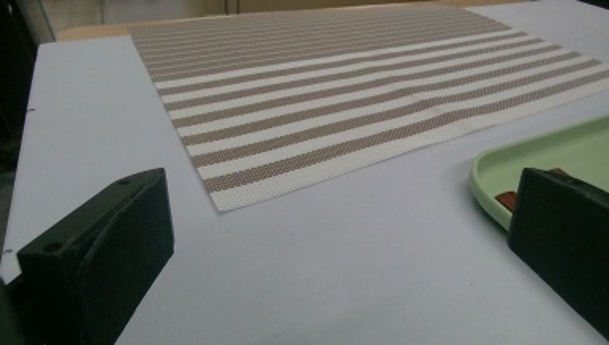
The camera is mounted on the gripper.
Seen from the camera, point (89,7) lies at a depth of 242.9 centimeters.
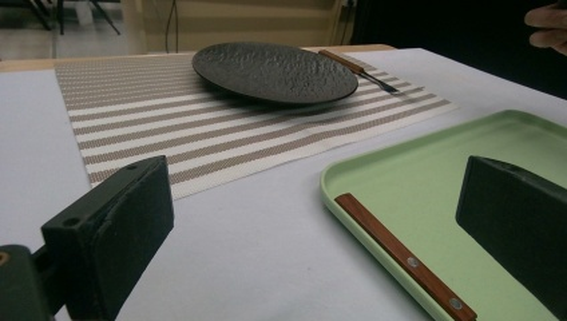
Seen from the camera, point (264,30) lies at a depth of 171.8 centimeters.
